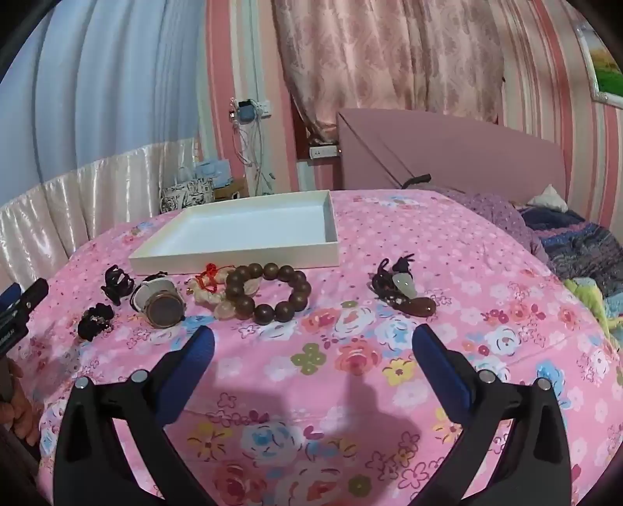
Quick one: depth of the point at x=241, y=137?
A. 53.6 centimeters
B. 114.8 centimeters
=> B.
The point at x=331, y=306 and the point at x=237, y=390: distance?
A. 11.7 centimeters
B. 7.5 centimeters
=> A.
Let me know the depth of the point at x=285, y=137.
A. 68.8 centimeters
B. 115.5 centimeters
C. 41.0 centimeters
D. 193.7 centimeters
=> B.
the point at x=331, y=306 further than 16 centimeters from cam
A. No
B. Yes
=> B.
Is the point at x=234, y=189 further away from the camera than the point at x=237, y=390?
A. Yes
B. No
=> A.
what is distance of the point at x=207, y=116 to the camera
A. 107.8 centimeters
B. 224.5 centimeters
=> A.
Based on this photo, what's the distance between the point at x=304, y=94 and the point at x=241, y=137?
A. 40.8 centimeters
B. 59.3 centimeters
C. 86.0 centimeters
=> A.
